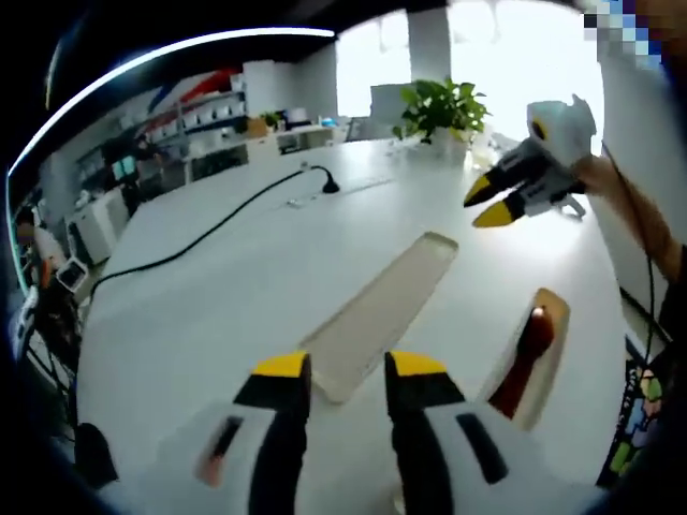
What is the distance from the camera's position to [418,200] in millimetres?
414

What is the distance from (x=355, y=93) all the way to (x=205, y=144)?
7.846 feet

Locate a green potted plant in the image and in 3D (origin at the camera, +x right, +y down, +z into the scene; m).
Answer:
(441, 106), at (0.358, -0.576, 0.694)

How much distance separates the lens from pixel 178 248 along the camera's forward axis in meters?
0.300

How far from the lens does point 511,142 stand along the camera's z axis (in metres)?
1.546

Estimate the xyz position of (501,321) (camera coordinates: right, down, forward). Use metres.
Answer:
(0.146, 0.066, 0.175)

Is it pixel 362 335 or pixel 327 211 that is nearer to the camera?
pixel 362 335

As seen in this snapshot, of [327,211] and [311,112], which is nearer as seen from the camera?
[327,211]

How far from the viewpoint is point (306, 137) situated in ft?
10.191

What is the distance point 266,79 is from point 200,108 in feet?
4.784

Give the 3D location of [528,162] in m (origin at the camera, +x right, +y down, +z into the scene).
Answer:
(0.206, -0.105, 0.183)

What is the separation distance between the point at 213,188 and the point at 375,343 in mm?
661

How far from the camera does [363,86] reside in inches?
109.55

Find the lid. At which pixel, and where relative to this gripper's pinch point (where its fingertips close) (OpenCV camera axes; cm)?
(380, 315), offset (2.9, 0.5, 6.9)

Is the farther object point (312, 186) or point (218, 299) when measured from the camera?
point (312, 186)

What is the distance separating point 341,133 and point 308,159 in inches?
95.79

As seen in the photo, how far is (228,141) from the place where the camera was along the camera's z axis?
2179mm

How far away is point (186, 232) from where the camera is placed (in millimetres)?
347

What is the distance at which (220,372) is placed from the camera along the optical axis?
141mm
